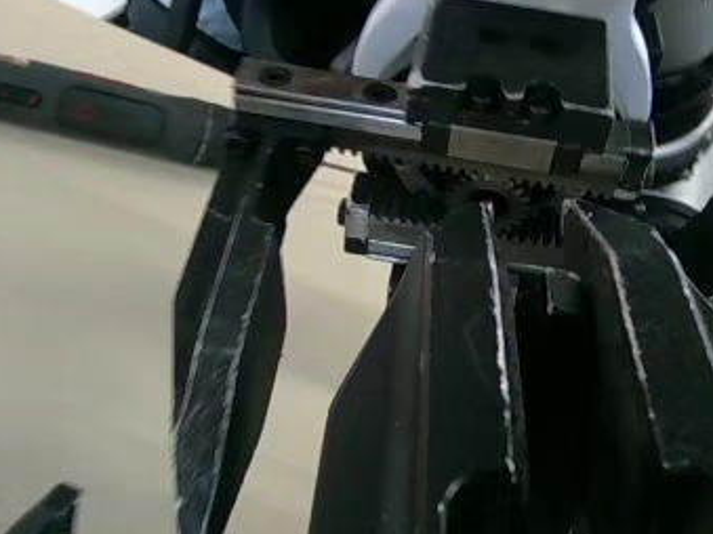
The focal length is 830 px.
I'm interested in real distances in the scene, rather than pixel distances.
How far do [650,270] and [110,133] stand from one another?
43.6cm

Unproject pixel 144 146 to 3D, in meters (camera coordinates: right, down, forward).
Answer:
(-0.118, -0.069, 0.480)

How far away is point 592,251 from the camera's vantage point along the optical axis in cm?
7.7

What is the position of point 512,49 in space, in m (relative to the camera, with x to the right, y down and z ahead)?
(0.027, -0.038, 0.141)

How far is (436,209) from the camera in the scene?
14.9cm

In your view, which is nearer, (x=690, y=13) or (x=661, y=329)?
(x=661, y=329)

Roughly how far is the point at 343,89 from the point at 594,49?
0.045 meters

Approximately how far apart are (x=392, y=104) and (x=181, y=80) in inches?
19.72

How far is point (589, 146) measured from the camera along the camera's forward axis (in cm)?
13.3

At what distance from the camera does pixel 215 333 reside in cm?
11.9

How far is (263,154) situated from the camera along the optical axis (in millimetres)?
145

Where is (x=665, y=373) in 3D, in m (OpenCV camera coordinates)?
(0.024, 0.008, 0.063)

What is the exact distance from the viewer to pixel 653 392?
0.061 metres

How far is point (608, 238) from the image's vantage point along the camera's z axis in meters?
0.077

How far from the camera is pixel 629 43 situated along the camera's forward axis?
14.8 cm

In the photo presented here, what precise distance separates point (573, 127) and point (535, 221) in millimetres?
18

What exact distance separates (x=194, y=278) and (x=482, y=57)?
0.198 ft

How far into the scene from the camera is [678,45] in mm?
238

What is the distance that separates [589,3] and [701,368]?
0.097 m
